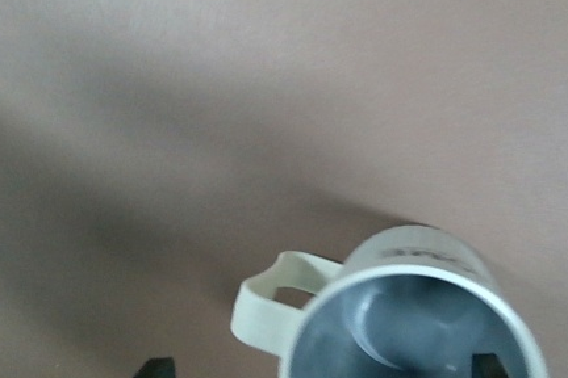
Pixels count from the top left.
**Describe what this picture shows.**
A pale mug with a handle and a darker grey inside is on a plain brownish surface, with dark gripper tips showing at the bottom edge.

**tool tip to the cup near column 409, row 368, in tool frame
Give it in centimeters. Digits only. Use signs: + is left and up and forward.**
[-3.5, -4.0, +7.4]

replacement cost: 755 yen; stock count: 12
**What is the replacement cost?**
The replacement cost is 755 yen.

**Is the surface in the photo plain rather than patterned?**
Yes, the surface is a plain brownish colour.

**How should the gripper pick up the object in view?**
Close the fingers gently on the rim or the handle, and lift slowly so it doesn't slip.

